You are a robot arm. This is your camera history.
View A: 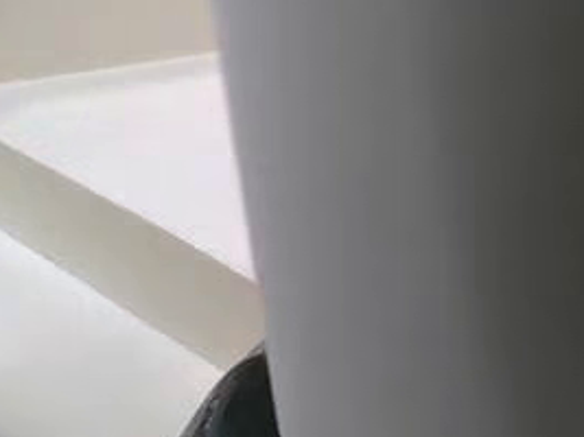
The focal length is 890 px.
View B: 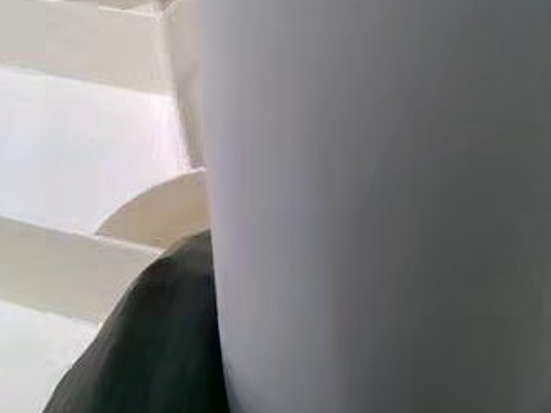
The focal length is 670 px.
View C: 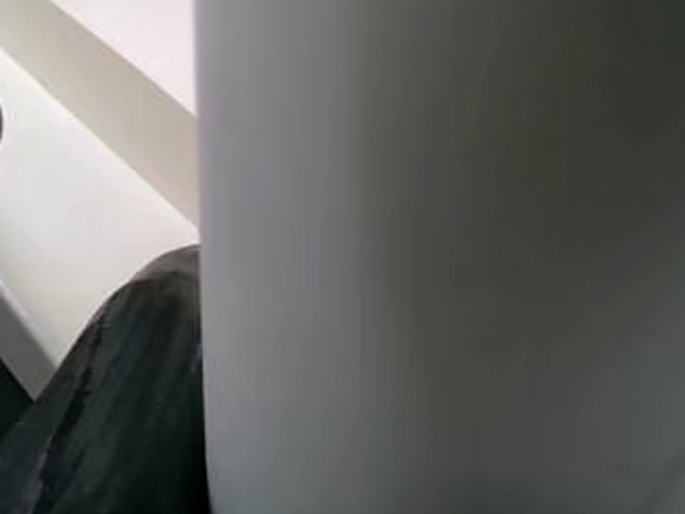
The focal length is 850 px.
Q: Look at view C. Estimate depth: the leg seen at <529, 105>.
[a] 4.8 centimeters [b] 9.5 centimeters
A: a
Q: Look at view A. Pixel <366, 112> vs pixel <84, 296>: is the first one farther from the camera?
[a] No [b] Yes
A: a
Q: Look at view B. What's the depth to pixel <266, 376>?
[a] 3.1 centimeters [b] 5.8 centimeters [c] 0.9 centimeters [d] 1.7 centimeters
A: b
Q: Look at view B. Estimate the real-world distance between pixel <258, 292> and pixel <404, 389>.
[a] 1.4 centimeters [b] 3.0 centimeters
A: a
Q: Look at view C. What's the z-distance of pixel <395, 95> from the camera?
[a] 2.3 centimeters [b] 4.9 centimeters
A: b
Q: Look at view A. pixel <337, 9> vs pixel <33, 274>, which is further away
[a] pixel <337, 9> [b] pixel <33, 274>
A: b
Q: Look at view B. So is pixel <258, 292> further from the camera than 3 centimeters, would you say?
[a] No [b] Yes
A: b
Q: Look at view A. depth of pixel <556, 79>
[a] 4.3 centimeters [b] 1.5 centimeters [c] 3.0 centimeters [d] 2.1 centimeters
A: a
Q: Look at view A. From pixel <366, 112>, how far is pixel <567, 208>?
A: 1.2 centimeters.
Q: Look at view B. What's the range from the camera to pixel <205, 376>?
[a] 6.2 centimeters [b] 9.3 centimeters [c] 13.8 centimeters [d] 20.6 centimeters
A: a
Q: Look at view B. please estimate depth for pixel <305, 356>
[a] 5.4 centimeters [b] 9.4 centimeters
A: a
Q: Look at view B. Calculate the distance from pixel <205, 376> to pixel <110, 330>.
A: 1.1 centimeters.
